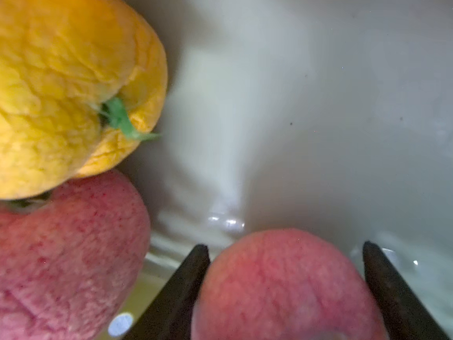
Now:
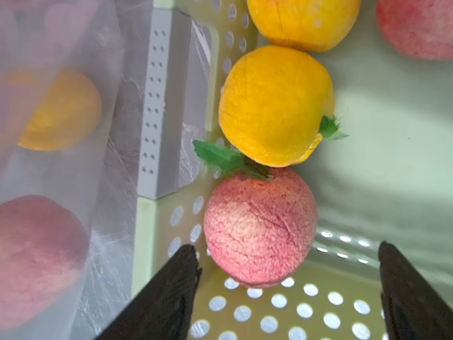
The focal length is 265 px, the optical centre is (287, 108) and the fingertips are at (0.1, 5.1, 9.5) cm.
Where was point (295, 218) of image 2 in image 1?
[55, 284]
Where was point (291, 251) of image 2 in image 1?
out of view
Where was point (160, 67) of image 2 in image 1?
out of view
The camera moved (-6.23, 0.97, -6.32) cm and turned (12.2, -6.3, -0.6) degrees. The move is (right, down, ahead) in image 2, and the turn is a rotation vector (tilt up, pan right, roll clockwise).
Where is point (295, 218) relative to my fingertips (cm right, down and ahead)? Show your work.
In image 1: (55, 284)
Lens distortion: small
Without the rotation = (55, 284) rotated by (-12.2, 6.3, 0.6) degrees = (65, 354)
Shift in x = 65 − 295 = -230 px
Pixels from centre = 65 − 287 = -222 px
Depth = (focal length × move right − pixels from centre × move ahead) / shift = (265 × (-6.23) − (-222) × (-6.32)) / (-230) = (-1650.95 − 1403.04) / (-230) = -3053.99 / (-230) = 13.3 cm
Right of the camera ≈ 0.4 cm
Down from the camera ≈ 5.1 cm
Offset = (right, down, depth) − fingertips = (0.4, 5.1, 13.3) − (0.1, 5.1, 9.5) = (0.3, 0.0, 3.8) cm
If I closed now, would that point be between the fingertips? no
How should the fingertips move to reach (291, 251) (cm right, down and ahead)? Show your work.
In image 1: out of view, so can't triangulate
Depth ≈ 12.9 cm
Right of the camera ≈ 0.2 cm
Down from the camera ≈ 6.5 cm
Offset = (right, down, depth) − fingertips = (0.2, 6.5, 12.9) − (0.1, 5.1, 9.5) = (0.1, 1.4, 3.4) cm
If I closed now, would that point be between the fingertips? no
